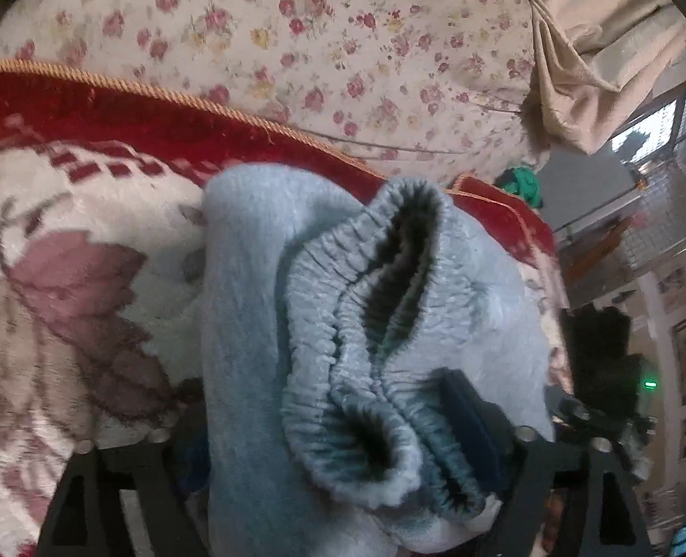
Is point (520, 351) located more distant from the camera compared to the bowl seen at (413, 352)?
Not in view
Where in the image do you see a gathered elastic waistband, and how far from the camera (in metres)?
(359, 307), 0.09 meters
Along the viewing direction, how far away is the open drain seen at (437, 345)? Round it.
Not visible
